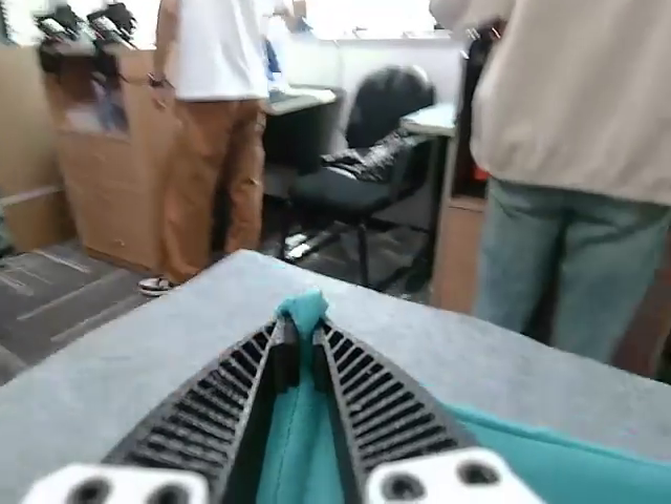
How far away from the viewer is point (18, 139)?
6.880 feet

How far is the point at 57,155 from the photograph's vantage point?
219.7cm

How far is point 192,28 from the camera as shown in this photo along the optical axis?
1382 mm

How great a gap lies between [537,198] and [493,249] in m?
0.152

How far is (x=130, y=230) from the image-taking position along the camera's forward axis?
2.085 metres

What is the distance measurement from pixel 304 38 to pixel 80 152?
47.16 inches

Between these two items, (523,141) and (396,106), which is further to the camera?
(396,106)

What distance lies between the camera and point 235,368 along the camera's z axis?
109 millimetres

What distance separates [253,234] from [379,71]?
0.969 m

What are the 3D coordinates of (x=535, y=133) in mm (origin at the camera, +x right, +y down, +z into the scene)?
(342, -182, 777)

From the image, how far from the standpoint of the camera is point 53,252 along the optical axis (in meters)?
2.493

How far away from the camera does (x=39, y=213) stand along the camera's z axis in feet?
7.687

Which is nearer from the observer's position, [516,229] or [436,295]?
[516,229]

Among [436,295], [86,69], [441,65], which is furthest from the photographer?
[441,65]

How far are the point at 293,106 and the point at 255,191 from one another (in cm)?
45.3

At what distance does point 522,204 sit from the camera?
88.3cm

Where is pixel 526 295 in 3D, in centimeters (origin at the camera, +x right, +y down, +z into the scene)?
(41.9, 10.2, 99.0)

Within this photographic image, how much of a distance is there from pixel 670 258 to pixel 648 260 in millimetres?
218

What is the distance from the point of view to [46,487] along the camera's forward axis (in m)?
0.069

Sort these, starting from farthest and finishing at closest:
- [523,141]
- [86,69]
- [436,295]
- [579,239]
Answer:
[86,69] → [436,295] → [579,239] → [523,141]

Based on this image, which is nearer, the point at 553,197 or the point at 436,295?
the point at 553,197

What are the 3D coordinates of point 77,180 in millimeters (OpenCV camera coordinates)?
(-1097, -293, 2133)

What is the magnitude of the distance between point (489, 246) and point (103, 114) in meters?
1.601
